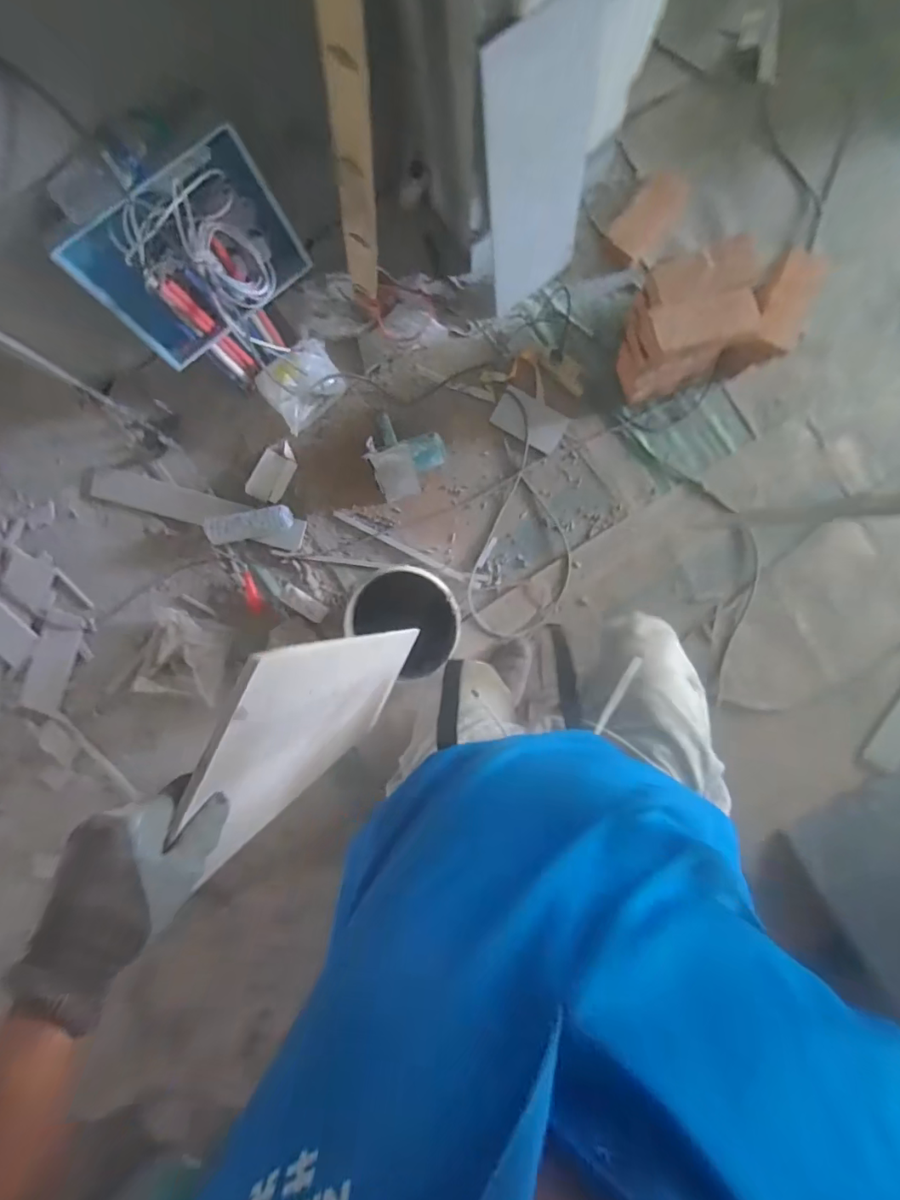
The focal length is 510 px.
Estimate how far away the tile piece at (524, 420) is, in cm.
134.9
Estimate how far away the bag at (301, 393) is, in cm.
129.7
